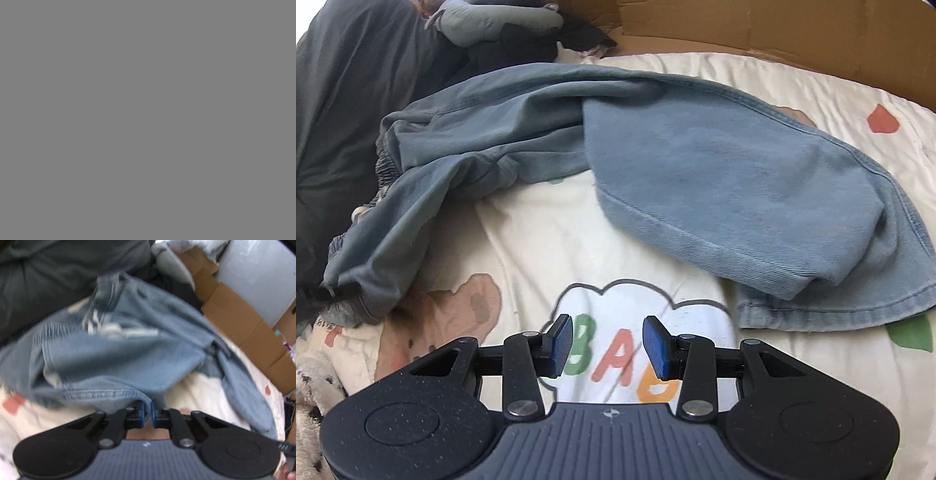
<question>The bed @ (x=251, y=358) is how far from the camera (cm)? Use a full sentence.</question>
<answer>The bed @ (x=251, y=358) has a depth from the camera of 57.1 cm.</answer>
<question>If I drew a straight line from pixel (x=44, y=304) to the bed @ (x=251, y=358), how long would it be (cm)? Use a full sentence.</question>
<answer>In the real scene, pixel (x=44, y=304) and the bed @ (x=251, y=358) are separated by 88.2 cm, point to point.</answer>
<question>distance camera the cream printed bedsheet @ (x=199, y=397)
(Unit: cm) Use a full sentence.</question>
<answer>The distance from the camera to the cream printed bedsheet @ (x=199, y=397) comes out to 28.7 cm.</answer>
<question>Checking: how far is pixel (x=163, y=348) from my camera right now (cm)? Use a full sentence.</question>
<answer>In camera coordinates, pixel (x=163, y=348) has a depth of 26.2 cm.</answer>
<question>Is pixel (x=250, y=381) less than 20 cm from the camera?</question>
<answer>No</answer>
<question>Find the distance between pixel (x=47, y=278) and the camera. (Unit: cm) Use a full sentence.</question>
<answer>The camera sees pixel (x=47, y=278) at a depth of 19.9 cm.</answer>
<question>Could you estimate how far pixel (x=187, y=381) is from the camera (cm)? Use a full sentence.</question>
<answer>The camera is separated from pixel (x=187, y=381) by 30.2 cm.</answer>
